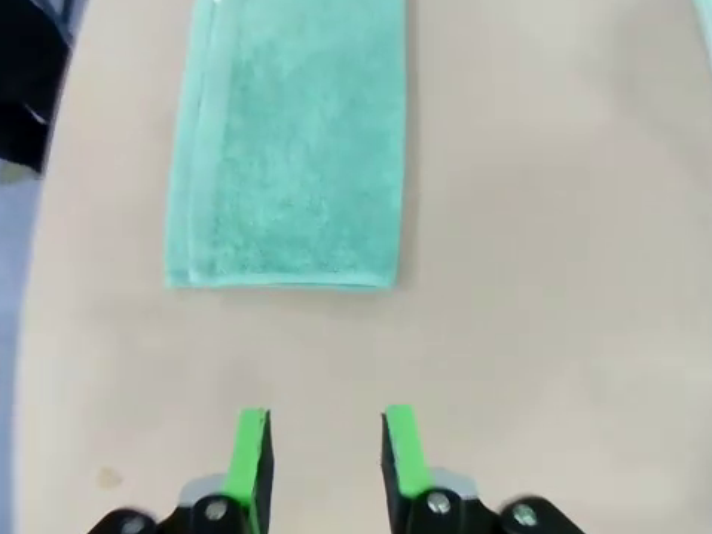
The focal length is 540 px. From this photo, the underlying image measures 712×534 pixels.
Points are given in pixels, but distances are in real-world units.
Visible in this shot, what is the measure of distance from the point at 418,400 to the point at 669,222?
24.3 centimetres

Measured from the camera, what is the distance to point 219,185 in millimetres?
409

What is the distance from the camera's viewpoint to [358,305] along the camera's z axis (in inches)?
15.20

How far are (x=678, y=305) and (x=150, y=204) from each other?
42.5cm

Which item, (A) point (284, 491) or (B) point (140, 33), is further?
(B) point (140, 33)

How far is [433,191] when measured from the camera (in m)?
0.396

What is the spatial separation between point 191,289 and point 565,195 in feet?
0.964

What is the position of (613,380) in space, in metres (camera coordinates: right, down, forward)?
(0.191, 0.081, 0.363)

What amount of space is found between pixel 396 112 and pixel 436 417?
0.230 m

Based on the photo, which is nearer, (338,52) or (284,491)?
(284,491)

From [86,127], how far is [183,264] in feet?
0.545

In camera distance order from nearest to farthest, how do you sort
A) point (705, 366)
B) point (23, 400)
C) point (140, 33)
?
point (705, 366) < point (23, 400) < point (140, 33)

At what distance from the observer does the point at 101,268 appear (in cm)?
40.6

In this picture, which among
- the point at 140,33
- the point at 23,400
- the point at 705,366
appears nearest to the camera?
the point at 705,366

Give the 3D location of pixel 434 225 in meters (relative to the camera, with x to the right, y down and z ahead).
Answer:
(0.058, -0.031, 0.392)

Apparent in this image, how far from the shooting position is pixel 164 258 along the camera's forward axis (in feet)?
1.321

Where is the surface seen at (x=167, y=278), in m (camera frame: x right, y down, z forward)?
(-0.146, 0.008, 0.400)

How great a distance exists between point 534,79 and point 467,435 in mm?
281

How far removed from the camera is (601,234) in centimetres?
38.2

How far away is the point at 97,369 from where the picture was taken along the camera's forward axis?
0.392 m

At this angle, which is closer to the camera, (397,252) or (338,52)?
(397,252)

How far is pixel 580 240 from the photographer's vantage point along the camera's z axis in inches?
15.05

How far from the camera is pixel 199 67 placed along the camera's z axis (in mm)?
428
